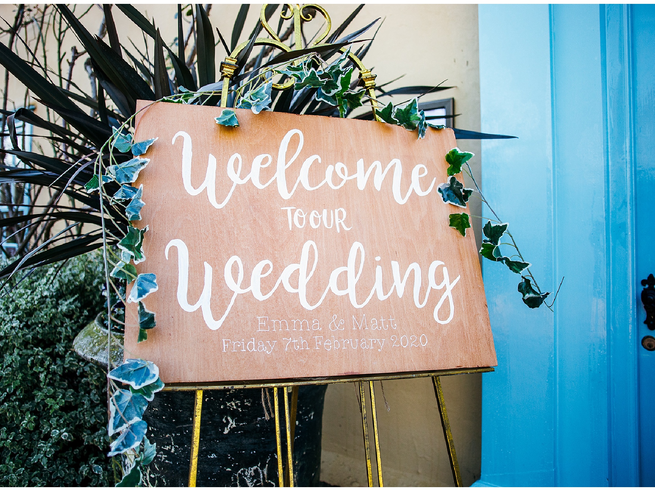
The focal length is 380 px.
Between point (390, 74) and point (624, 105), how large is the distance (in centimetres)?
83

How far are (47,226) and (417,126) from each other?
74.6 inches

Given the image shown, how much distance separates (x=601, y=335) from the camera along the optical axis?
113cm

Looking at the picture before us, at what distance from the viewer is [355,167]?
2.76 feet

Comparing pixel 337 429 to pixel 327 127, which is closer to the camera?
pixel 327 127

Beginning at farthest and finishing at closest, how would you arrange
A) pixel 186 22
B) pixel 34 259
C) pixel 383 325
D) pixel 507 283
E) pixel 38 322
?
pixel 186 22 → pixel 38 322 → pixel 507 283 → pixel 34 259 → pixel 383 325

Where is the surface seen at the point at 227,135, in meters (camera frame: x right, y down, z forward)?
(-0.21, -0.23, 0.80)

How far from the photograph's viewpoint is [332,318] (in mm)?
755

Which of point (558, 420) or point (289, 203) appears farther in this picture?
point (558, 420)

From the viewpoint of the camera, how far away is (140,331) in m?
0.66

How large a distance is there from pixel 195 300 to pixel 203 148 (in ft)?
1.01

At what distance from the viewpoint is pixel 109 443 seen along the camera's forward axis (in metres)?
1.31

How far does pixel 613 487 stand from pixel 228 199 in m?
1.35

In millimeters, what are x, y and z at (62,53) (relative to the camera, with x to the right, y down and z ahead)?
(-1808, -1316, 2611)

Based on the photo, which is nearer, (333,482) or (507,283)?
(507,283)

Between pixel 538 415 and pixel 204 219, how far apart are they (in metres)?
1.14

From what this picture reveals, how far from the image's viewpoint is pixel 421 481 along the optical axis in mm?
1440

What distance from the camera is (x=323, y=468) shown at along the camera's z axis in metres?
1.64

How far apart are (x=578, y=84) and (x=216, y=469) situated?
5.04ft

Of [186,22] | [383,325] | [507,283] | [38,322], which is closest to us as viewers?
[383,325]

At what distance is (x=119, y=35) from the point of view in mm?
2299

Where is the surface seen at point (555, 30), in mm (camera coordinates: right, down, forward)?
(723, -681, 1175)

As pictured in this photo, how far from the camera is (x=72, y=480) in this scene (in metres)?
1.30
